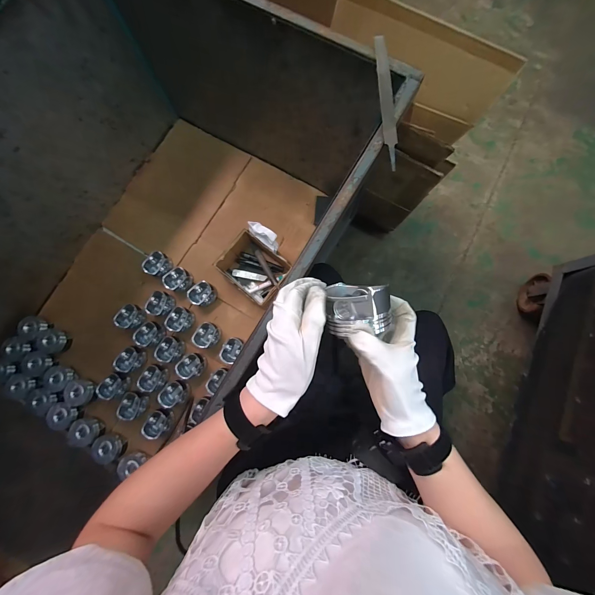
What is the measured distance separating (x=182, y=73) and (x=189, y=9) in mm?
239

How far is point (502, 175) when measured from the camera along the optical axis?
3.682 feet

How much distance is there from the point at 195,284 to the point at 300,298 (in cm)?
65.8

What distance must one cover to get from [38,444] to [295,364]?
1371 mm

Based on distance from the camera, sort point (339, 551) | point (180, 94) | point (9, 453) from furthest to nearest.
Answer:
point (9, 453) → point (180, 94) → point (339, 551)

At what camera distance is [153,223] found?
0.93 metres

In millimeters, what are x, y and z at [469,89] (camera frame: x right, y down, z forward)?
(434, -524, 691)

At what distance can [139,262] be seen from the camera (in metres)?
0.89

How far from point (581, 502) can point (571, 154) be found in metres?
1.22

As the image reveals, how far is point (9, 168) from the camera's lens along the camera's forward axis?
2.110ft

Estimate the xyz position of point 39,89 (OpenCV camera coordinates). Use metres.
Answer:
(-0.587, -0.472, 0.623)

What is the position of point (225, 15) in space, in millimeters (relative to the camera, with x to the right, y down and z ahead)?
(-135, -530, 516)

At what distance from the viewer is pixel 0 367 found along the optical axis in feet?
2.70

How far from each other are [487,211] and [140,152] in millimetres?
1314

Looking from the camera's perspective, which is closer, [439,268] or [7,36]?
[7,36]

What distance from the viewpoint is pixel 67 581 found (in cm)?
17.7

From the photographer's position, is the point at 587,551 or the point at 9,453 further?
the point at 9,453

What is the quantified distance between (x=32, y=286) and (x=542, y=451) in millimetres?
1495

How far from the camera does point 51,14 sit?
570 mm

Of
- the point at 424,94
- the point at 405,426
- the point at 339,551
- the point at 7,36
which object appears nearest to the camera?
the point at 339,551

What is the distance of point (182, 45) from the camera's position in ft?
2.14

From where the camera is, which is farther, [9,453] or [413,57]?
[9,453]

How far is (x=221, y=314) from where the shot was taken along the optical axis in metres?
0.88
